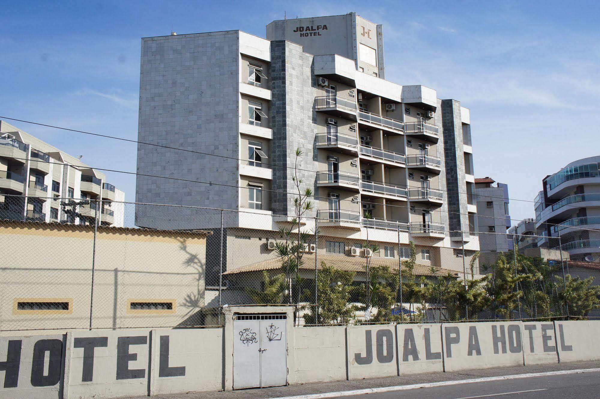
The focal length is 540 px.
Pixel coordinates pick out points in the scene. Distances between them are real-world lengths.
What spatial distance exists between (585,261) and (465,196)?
40.1ft

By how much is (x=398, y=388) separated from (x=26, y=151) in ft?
176

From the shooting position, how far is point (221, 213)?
17500 millimetres

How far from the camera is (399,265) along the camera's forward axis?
68.7 feet

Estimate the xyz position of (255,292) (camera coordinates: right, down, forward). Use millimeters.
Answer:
(-1915, 3985, 23297)

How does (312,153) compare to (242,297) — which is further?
(312,153)

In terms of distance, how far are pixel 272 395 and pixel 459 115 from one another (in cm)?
4353

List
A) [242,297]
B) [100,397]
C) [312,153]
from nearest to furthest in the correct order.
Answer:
1. [100,397]
2. [242,297]
3. [312,153]

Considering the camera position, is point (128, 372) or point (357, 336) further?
point (357, 336)

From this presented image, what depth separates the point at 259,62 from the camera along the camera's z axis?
39125 mm

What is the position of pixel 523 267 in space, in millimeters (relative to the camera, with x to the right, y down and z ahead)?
(11700, 3570, 28312)

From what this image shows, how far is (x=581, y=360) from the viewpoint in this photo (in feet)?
74.2

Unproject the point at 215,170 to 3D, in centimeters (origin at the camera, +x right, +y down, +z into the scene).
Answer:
(-570, -195, 3666)

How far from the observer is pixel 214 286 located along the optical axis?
101ft

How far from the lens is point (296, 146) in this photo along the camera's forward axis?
3891 cm

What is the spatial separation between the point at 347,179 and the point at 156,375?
28.9 m

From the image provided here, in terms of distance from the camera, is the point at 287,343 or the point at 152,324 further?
the point at 152,324

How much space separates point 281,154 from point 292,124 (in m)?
2.50

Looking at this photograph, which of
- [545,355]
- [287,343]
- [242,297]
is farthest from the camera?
[242,297]

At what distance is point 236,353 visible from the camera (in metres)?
15.1

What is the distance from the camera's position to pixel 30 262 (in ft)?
66.1

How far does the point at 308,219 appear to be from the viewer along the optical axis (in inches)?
1479

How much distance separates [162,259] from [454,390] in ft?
43.8
